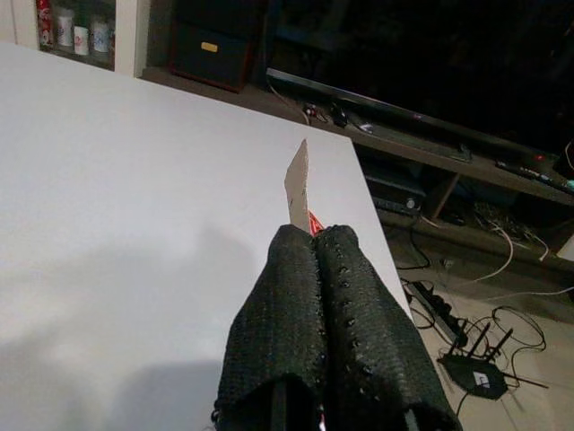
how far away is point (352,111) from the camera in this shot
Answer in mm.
Somewhere near 1233 mm.
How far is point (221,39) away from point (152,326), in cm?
It's about 97.6 cm.
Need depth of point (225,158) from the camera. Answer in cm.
About 45.9 cm.
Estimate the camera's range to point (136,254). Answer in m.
It's about 0.273 m away.
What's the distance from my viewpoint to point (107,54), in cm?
Its depth is about 104.8 cm.
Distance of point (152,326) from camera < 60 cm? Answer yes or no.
Yes
